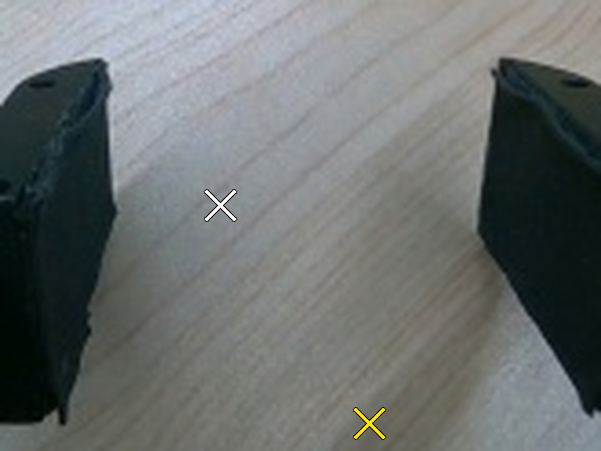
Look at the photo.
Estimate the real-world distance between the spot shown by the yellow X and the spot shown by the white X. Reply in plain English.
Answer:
Measured point to point, the spot shown by the yellow X and the spot shown by the white X are 3.4 centimeters apart.
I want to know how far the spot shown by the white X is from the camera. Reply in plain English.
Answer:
The camera is separated from the spot shown by the white X by 10.9 centimeters.
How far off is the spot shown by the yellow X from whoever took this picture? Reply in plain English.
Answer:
The photo places the spot shown by the yellow X at a depth of 10.1 centimeters.
